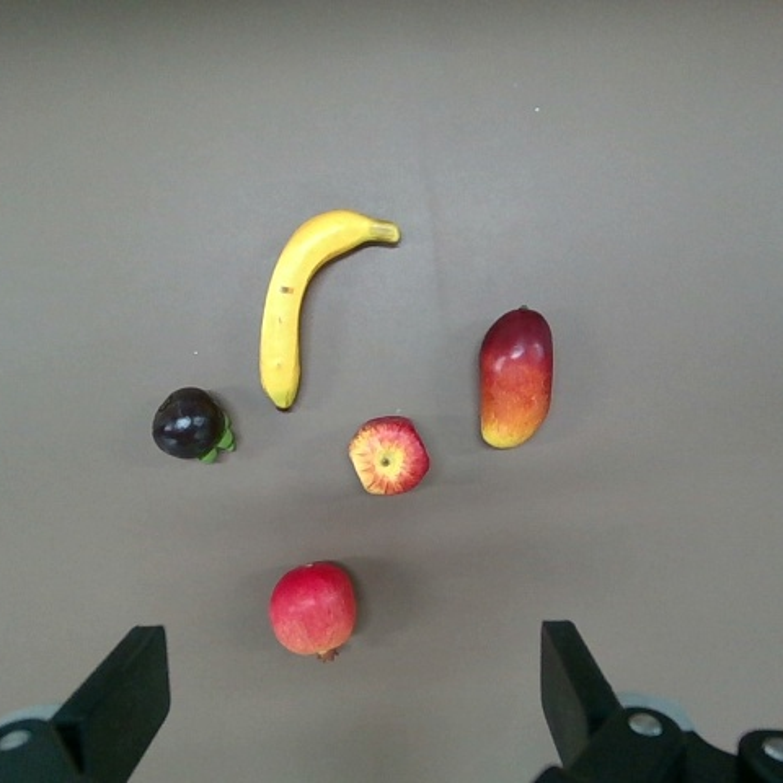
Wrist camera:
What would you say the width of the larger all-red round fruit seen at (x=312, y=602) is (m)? 0.075 m
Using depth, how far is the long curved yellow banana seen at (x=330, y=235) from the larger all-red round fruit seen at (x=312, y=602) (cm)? 31.1 cm
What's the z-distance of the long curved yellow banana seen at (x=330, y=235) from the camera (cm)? 53.0 cm
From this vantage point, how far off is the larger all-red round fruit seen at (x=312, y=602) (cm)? 53.8 cm
